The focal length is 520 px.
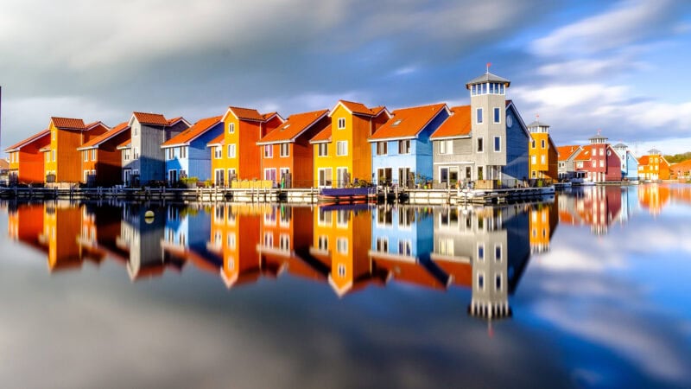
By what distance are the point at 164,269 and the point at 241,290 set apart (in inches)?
153

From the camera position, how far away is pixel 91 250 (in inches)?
718

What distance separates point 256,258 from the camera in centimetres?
1599

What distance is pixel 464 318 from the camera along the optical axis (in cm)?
927

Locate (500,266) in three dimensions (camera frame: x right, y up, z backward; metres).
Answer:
(4.29, -2.00, -14.27)

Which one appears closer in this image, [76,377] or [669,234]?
[76,377]

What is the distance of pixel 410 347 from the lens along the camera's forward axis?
25.4 feet

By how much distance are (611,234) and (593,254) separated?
6396mm

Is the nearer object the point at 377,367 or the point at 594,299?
the point at 377,367

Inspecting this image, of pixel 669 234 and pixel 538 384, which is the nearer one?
pixel 538 384

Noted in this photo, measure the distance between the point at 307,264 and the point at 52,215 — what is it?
88.8ft

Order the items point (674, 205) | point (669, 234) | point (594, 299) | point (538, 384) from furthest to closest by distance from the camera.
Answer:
point (674, 205)
point (669, 234)
point (594, 299)
point (538, 384)

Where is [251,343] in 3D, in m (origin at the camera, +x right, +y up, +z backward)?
(-1.46, -2.32, -8.02)

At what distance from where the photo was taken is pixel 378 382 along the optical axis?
21.2 feet

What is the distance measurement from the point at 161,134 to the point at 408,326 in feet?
206

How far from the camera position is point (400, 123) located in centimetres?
5194

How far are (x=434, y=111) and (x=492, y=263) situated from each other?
37221mm

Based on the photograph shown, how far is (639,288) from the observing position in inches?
459

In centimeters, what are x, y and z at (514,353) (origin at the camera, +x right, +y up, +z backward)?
(243, -228, -740)

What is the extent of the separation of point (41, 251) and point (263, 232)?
8.68 metres

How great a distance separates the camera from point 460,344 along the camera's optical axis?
25.7 feet

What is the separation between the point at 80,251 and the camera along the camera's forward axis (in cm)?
1789

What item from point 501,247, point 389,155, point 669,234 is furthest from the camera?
point 389,155
